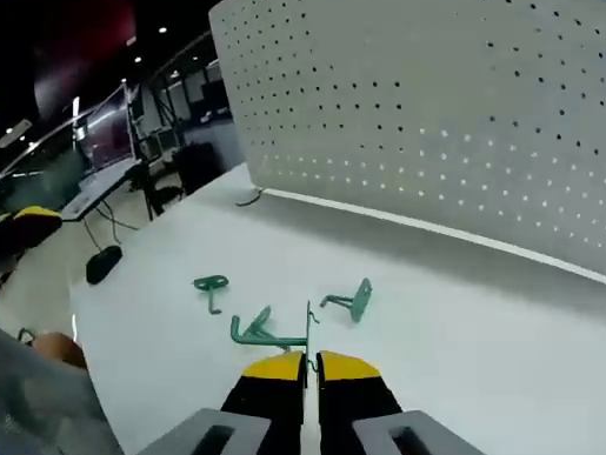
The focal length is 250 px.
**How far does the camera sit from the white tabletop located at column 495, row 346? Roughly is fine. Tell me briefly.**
Its depth is about 0.15 m.

